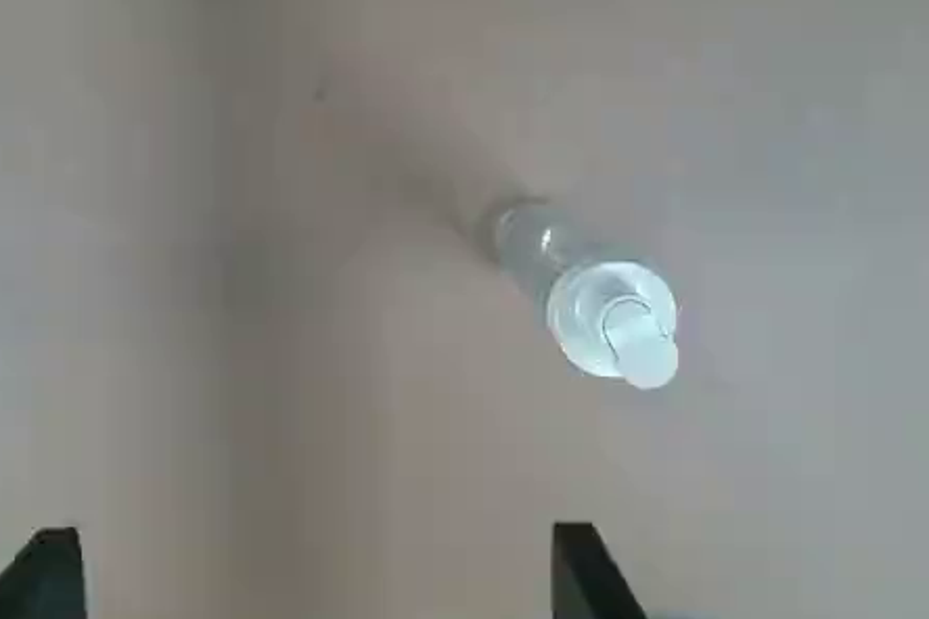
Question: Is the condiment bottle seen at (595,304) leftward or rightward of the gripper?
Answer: Right.

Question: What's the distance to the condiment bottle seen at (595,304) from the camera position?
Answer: 392 millimeters.

